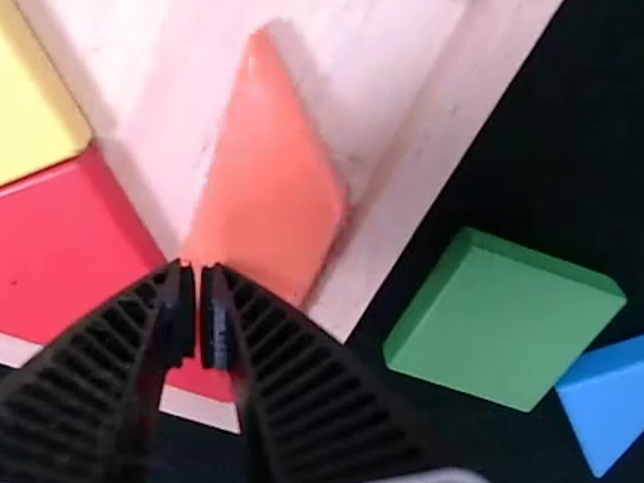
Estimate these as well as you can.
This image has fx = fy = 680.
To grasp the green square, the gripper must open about 3.6cm.
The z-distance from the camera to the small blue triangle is 14.8cm.
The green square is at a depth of 13.9cm.
